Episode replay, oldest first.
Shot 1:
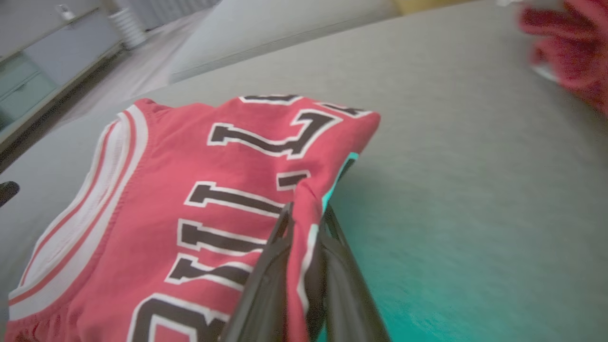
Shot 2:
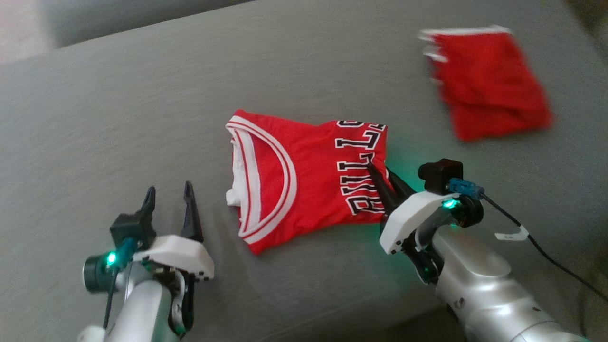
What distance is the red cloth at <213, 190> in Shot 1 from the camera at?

110 millimetres

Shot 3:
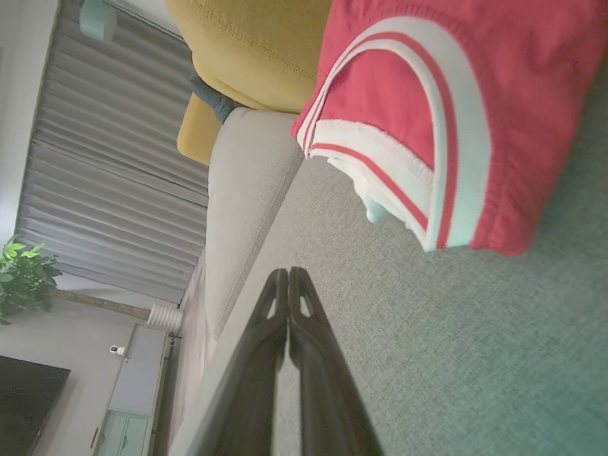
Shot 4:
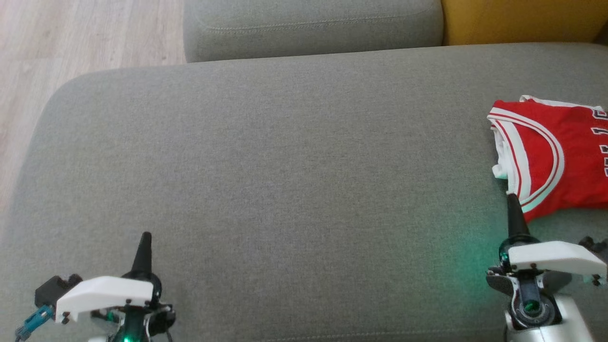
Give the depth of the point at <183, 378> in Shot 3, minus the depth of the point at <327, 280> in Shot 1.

2285 millimetres

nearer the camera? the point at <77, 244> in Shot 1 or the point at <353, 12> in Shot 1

the point at <77, 244> in Shot 1

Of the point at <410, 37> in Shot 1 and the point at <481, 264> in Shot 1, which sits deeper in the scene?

the point at <410, 37> in Shot 1

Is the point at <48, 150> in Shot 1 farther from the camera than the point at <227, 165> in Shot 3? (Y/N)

N

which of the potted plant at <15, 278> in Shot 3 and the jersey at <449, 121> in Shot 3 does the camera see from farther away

the potted plant

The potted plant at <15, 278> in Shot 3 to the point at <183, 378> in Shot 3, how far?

1904 millimetres

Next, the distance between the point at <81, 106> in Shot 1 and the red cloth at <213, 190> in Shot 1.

2507 millimetres

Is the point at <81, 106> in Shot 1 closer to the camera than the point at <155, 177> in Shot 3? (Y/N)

Y

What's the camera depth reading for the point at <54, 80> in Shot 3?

2960 millimetres

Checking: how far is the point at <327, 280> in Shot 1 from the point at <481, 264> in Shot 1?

76 millimetres

